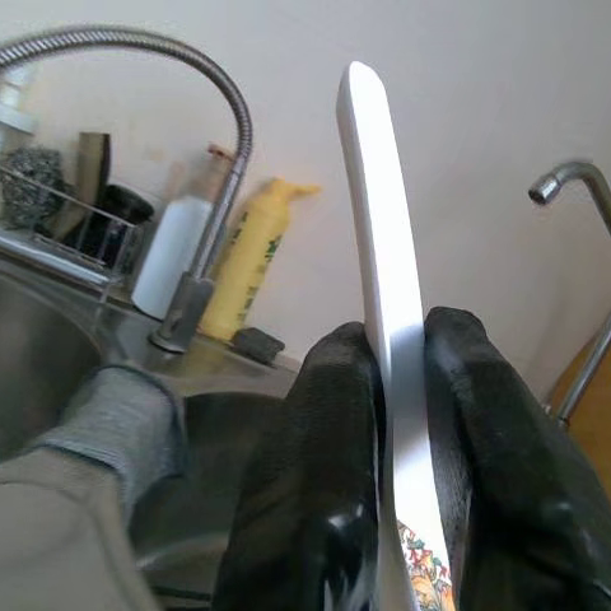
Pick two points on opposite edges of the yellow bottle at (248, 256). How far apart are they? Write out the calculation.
Real size: about 19.0 cm
Edges: (205, 334), (290, 183)
Size in the image = sqrt((290 - 205)^2 + (334 - 183)^2) = 173 px
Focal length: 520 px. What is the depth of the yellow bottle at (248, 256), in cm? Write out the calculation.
Depth = focal length * real size / size in the image = 520 * 19.0 / 173 = 57.1 cm
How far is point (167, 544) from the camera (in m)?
0.47
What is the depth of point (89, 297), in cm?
50.5
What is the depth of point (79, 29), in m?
0.36
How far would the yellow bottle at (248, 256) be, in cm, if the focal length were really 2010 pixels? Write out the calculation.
Depth = focal length * real size / size in the image = 2010 * 19.0 / 173 = 220.8 cm
